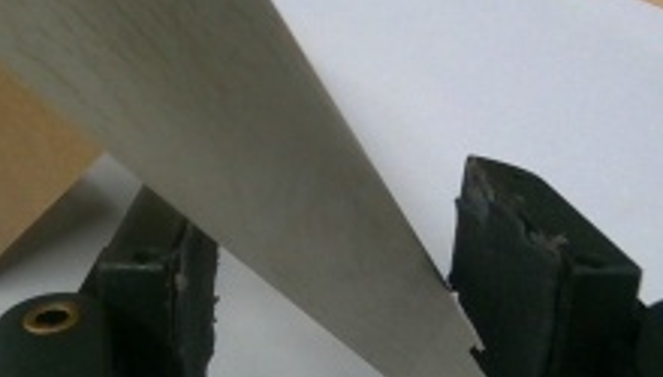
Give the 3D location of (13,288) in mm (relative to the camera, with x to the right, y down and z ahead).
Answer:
(-124, 39, 246)

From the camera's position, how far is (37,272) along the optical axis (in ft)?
0.82

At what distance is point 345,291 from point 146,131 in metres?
0.04

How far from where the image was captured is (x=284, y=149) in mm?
70

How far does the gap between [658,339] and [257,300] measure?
18.4 cm

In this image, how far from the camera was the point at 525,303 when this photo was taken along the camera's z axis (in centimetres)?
8.0

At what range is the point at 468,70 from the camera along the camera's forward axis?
0.32m

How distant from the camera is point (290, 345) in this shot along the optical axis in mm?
228

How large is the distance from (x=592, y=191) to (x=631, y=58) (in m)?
0.09

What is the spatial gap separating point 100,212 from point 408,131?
0.14m

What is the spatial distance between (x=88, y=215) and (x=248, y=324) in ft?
0.29

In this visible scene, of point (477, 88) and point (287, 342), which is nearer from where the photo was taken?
point (287, 342)

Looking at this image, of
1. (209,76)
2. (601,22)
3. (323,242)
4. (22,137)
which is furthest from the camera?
(601,22)

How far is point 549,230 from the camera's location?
7.9 centimetres

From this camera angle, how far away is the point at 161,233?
0.249ft

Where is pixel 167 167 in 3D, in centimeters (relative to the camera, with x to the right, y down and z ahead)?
(-1.6, -0.2, 6.3)

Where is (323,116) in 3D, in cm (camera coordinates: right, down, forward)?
(-0.1, -0.8, 7.0)

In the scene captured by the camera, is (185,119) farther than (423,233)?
No

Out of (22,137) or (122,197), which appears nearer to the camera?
(22,137)

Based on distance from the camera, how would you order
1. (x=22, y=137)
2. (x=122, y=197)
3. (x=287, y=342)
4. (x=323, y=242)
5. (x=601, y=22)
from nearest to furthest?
(x=323, y=242) → (x=22, y=137) → (x=287, y=342) → (x=122, y=197) → (x=601, y=22)

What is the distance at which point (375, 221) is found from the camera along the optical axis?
0.09 meters

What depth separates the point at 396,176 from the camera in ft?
0.91

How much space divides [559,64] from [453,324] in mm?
227
